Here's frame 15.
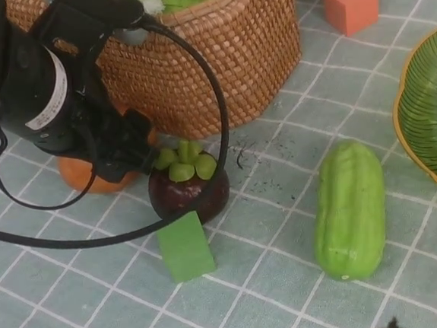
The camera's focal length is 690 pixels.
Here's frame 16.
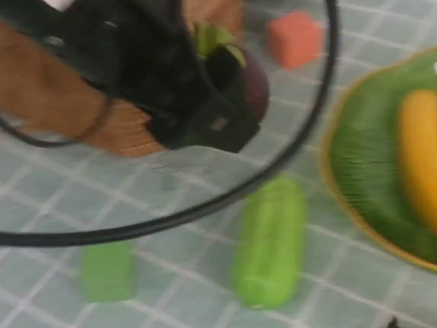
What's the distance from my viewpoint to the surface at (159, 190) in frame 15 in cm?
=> approximately 53.8 cm
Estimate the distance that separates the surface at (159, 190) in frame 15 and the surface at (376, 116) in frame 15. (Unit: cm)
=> approximately 20.1 cm
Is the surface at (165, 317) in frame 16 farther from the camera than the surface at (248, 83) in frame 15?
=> no
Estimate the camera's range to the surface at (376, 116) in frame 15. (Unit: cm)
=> approximately 60.0 cm
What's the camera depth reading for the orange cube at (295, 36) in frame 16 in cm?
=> approximately 66.9 cm
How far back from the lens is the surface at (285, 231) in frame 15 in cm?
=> approximately 53.9 cm
